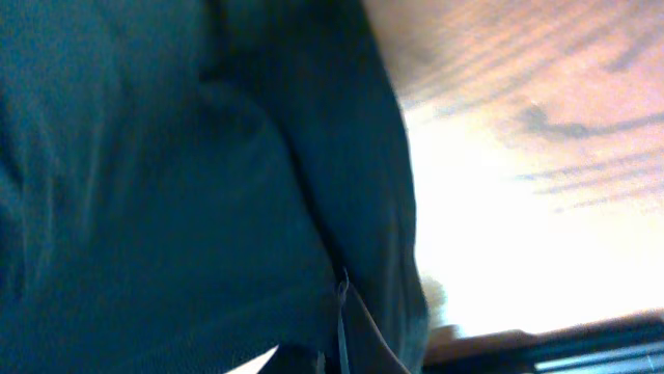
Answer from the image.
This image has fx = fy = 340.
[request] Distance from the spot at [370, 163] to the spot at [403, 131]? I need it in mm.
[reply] ~32 mm
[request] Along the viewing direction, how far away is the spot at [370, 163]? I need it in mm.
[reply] 225 mm or so.
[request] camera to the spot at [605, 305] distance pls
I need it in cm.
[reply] Maybe 26.6 cm.
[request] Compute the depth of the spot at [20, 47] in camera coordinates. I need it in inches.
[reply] The spot at [20, 47] sits about 9.0 in away.
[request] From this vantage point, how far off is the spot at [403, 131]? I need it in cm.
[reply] Close to 23.0 cm.
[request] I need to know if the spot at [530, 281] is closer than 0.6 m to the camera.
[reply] yes
